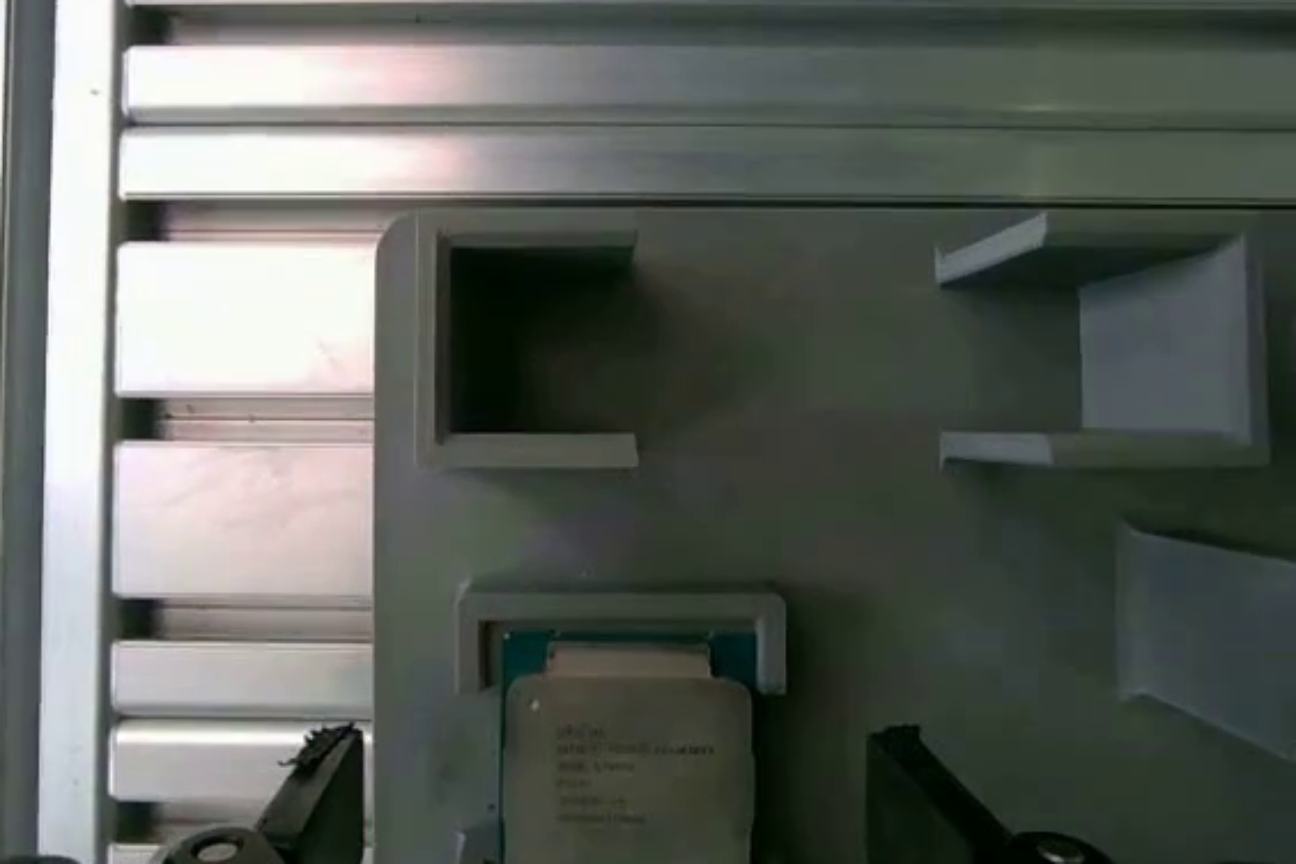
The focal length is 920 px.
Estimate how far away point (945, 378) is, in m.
0.174
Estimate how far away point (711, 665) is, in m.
0.160
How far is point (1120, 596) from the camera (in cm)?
17.1
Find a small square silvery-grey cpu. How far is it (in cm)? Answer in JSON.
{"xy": [630, 768], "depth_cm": 15.6}
